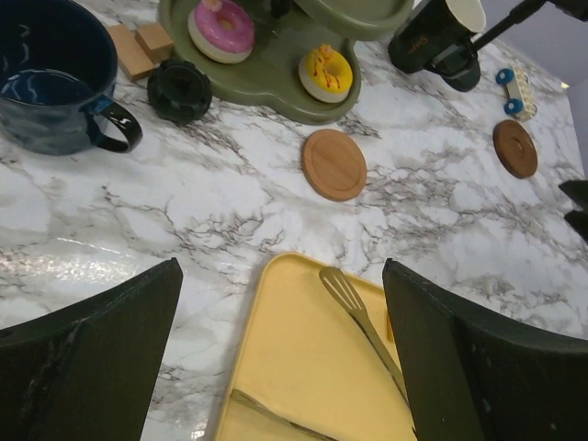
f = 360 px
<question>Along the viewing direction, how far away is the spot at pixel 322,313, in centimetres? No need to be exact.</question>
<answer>Approx. 37 centimetres</answer>
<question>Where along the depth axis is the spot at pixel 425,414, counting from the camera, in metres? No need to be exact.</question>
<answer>Approx. 0.10 metres</answer>
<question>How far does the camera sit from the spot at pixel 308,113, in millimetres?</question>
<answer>Approx. 415 millimetres</answer>
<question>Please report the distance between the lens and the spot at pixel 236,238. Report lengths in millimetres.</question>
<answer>Approx. 352 millimetres</answer>
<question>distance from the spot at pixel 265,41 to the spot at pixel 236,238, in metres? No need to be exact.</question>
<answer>Approx. 0.24 metres</answer>
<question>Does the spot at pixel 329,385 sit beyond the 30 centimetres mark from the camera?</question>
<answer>Yes</answer>
